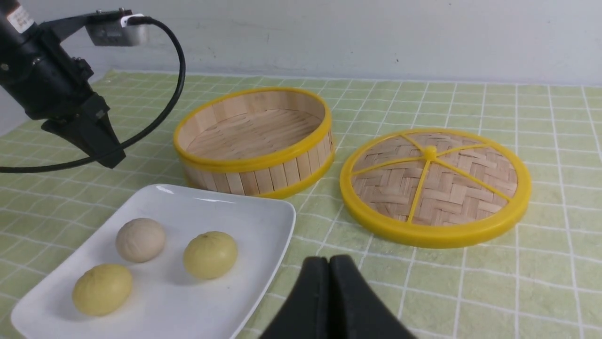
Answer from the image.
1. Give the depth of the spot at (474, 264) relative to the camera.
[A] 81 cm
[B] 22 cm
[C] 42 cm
[C]
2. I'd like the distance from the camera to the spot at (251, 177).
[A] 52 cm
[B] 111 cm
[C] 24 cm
[A]
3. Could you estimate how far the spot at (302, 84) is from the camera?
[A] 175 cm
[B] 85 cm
[B]
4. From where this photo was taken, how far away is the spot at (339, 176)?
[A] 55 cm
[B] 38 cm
[A]
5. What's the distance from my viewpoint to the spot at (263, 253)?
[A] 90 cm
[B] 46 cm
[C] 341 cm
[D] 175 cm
[B]
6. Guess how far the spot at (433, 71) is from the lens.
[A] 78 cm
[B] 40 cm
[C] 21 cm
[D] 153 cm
[A]
